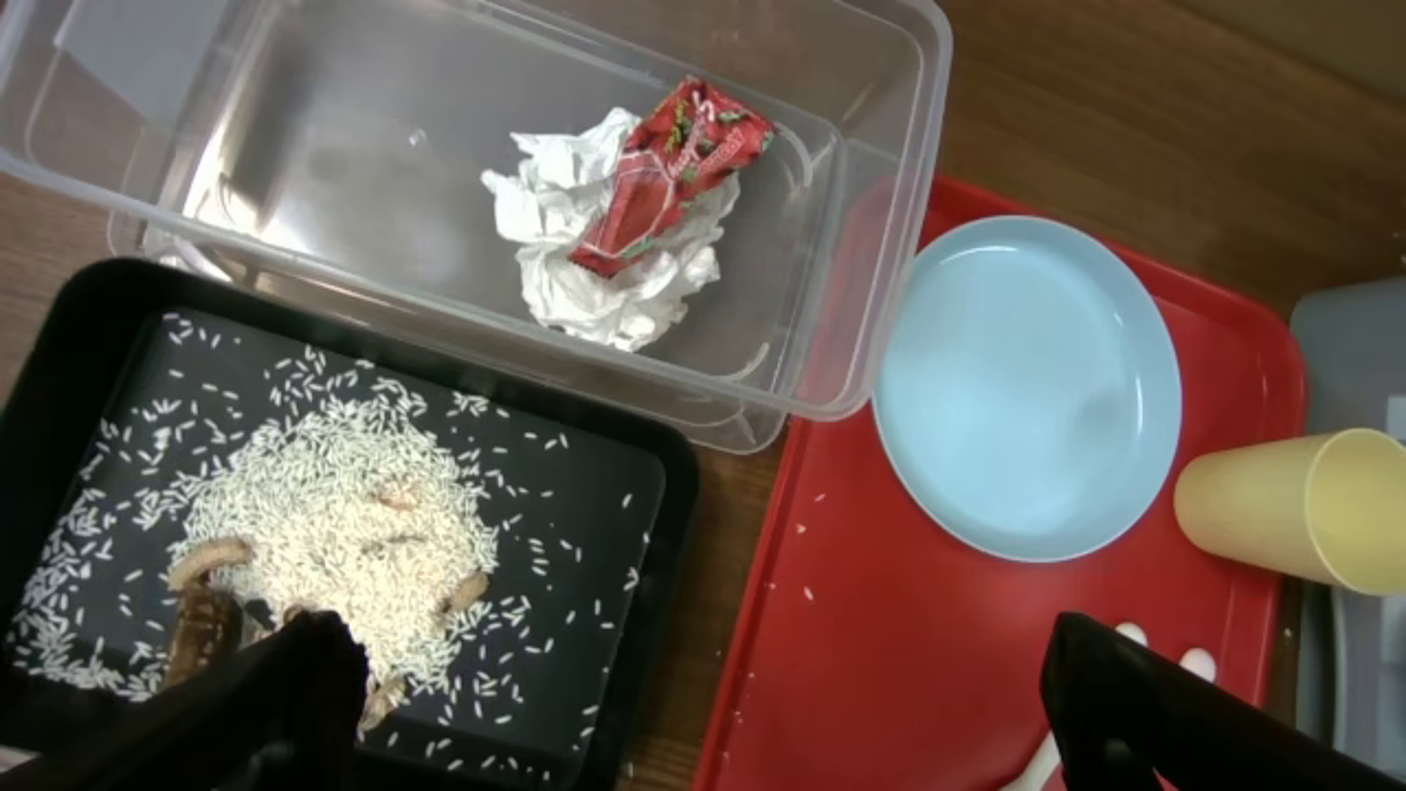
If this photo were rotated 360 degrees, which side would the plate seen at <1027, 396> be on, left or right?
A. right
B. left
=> A. right
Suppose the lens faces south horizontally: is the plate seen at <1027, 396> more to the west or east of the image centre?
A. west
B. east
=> A. west
